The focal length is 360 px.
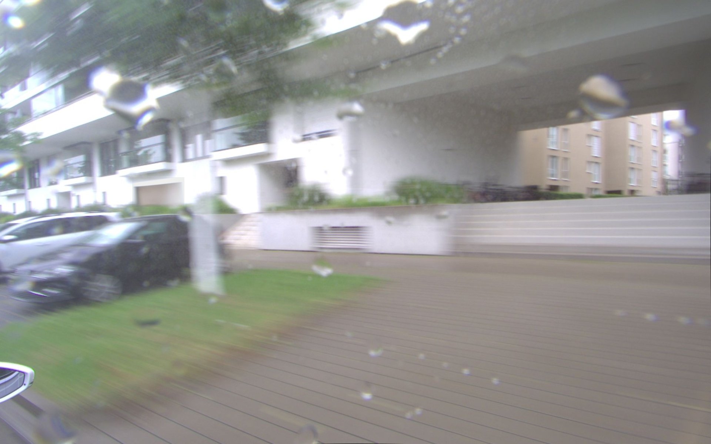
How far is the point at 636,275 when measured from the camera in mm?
6358

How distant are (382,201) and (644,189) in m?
55.7

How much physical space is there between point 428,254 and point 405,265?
1.37m

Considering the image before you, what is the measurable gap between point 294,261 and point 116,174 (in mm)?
20089

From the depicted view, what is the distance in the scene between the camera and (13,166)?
14.5 meters

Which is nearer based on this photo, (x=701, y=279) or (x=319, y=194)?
(x=701, y=279)

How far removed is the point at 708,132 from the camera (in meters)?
13.2

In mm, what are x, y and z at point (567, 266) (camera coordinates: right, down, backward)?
(4390, 762, -7528)

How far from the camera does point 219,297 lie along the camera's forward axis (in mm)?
5688

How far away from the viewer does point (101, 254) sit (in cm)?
645

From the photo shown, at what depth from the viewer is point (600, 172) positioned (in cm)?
4259

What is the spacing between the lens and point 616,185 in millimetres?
48441

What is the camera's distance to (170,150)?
20011 mm

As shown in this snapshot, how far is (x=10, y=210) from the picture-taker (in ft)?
114

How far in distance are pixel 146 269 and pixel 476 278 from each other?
20.8 feet

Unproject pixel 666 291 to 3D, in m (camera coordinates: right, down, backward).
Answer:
(4.43, 0.86, -5.19)

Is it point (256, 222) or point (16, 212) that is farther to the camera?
point (16, 212)

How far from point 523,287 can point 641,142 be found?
5857 centimetres

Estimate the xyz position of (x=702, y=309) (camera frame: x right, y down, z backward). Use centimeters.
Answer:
(416, 94, -437)

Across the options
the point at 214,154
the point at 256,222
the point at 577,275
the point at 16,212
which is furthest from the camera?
the point at 16,212

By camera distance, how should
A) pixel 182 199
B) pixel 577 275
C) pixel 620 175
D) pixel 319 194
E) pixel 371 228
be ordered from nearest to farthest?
pixel 577 275
pixel 371 228
pixel 319 194
pixel 182 199
pixel 620 175

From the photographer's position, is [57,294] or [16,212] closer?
[57,294]

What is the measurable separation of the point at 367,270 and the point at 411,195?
300cm
